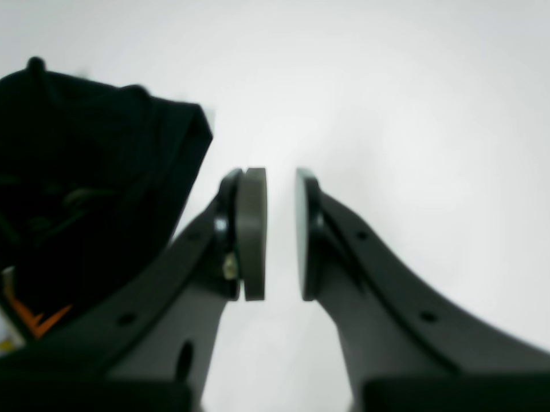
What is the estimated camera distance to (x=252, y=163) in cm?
28.2

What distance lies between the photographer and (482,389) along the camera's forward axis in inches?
1.50

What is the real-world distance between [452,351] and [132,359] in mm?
51

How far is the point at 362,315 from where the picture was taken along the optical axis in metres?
0.072

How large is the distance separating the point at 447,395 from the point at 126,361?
0.046 metres

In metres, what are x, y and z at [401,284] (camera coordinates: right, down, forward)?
(0.027, 0.017, 0.066)

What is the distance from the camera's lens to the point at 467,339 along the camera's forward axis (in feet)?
0.170

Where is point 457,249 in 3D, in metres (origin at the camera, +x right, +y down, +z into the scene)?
(0.148, 0.036, 0.252)

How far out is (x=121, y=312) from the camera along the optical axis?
5.9cm

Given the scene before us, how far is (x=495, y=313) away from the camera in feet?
0.767

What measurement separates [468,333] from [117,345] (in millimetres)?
59

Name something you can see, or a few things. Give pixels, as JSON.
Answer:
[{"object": "t-shirt", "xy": [82, 171]}]

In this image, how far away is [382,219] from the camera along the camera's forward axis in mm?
263

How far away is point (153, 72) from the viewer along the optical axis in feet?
1.039
